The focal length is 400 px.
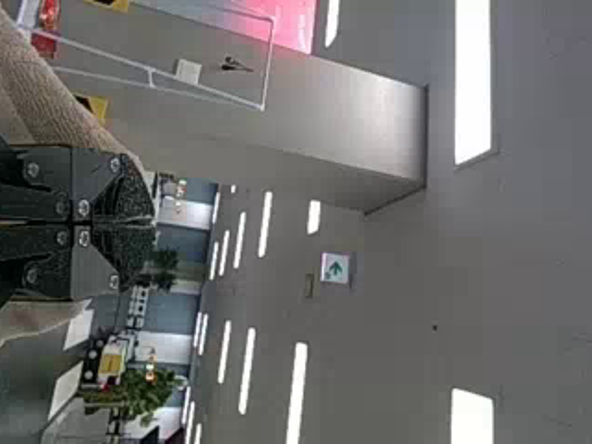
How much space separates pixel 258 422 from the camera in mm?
5110

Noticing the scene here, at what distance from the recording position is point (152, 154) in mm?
2474

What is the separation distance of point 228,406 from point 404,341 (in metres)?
5.436

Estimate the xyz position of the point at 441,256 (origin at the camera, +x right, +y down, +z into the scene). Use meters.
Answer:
(0.807, 0.190, 2.247)

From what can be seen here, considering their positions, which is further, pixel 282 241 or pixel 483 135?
pixel 282 241

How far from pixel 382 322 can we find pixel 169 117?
6.098ft

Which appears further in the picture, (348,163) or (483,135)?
(348,163)

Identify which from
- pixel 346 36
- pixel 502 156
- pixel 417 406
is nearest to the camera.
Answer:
pixel 502 156

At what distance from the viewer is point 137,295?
36.445ft

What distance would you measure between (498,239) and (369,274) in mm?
1271

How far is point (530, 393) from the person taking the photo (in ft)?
5.126

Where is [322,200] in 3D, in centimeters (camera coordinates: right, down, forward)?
(20.3, -16.3, 308.1)

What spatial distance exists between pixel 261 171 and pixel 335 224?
1411mm

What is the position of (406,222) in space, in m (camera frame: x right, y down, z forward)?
(0.724, 0.006, 2.665)

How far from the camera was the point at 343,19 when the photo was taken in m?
4.765

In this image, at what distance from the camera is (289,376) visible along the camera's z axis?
4302mm

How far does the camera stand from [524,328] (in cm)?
163.8

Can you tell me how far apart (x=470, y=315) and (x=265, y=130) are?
143.8 centimetres

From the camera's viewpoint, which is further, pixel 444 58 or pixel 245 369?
pixel 245 369

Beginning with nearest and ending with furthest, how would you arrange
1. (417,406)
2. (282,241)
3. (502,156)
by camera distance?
(502,156), (417,406), (282,241)

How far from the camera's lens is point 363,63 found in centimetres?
389.2

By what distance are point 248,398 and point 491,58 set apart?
5292 mm

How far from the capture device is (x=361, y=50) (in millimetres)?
4038
